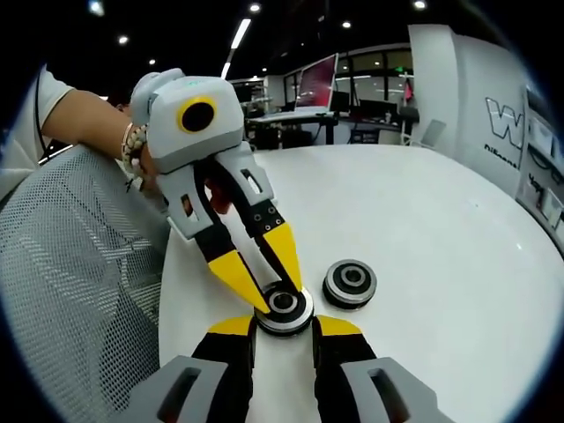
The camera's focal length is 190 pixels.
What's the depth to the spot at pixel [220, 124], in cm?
11.6 cm

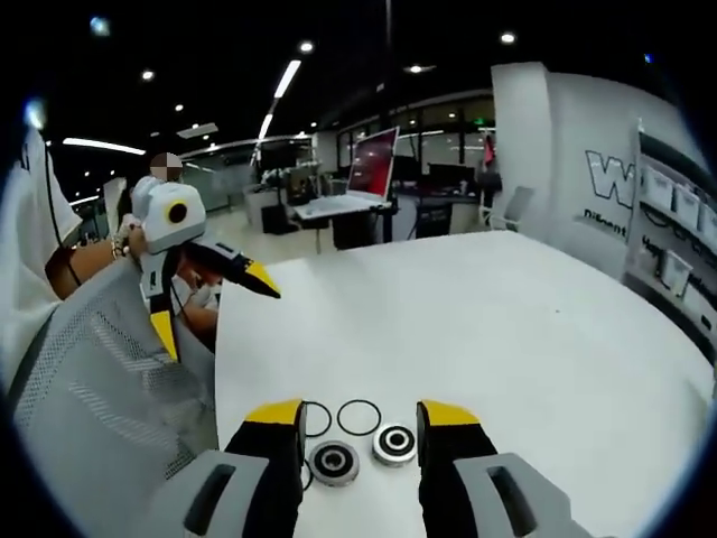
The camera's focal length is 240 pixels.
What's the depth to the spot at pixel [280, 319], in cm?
36.2 cm

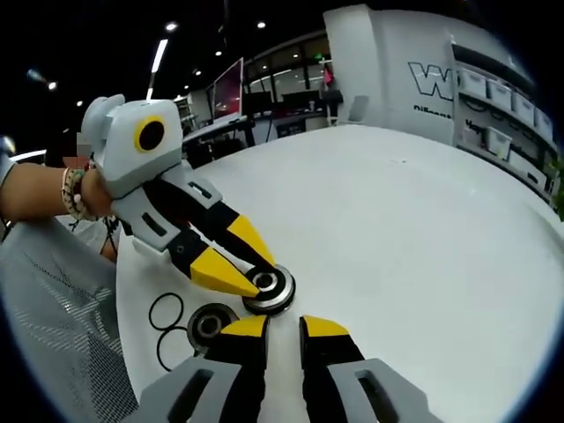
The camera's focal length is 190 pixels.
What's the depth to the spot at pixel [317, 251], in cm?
18.2 cm

